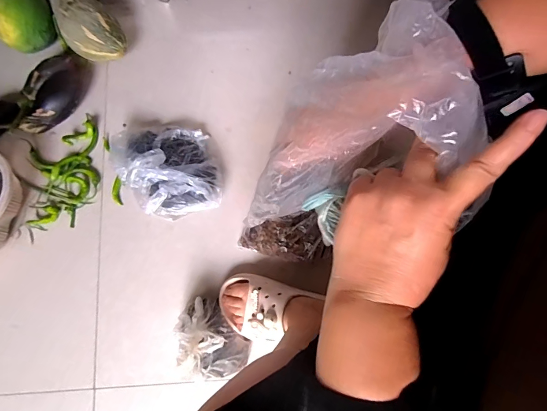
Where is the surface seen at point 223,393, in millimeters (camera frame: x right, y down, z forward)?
(-45, 171, 312)

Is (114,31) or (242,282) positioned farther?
(114,31)

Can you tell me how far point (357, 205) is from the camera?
0.234m

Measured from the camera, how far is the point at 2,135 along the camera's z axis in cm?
67.1

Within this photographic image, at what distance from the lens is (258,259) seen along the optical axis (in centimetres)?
64.1

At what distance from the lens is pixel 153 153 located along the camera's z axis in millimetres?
625

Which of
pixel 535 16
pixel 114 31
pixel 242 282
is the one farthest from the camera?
pixel 114 31

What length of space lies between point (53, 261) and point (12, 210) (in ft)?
0.386

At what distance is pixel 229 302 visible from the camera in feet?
1.972

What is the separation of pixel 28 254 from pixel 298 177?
1.960ft

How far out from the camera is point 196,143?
2.240 feet

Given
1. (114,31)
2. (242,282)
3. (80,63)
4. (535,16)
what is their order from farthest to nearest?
(80,63) → (114,31) → (242,282) → (535,16)

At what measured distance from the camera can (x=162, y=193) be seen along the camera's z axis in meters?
0.606

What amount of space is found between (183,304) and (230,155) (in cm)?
30.1

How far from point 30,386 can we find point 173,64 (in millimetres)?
681

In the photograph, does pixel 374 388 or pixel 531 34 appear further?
pixel 531 34

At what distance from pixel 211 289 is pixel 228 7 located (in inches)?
25.00

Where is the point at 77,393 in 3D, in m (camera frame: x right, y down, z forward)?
(-0.345, 0.331, 0.604)

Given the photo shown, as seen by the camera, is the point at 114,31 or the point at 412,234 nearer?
the point at 412,234

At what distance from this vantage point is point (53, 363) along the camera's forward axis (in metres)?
0.613

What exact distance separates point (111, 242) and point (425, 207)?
61.4 cm

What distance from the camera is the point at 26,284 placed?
0.643 meters

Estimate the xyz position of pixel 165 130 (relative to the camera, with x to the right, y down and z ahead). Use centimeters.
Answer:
(-21.3, -14.8, 67.8)
